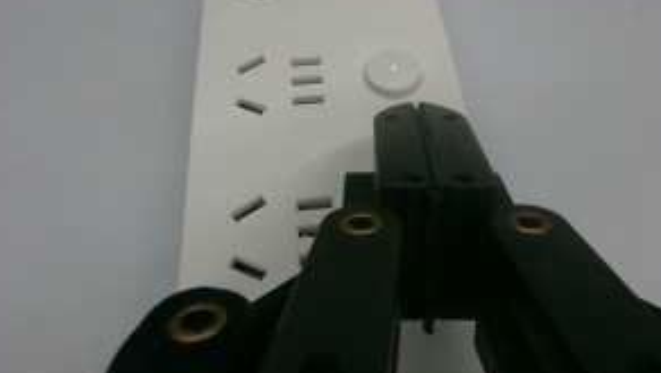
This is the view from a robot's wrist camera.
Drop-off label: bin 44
### Say the depth of the spot at pixel x=331, y=123. (in centimetres)
11.8

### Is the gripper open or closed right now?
It's closed, with the two fingers pressed together.

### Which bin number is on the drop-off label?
Bin 44

### Depth check: is the spot at pixel x=365, y=233 in front of the spot at pixel x=32, y=82 from the camera's point of view? Write 1 for yes and 0 for no.
1

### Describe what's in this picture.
A black gripper is held over a white panel with socket slots and a round white button, on a plain pale surface.

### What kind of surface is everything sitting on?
It's a plain, light grey surface.

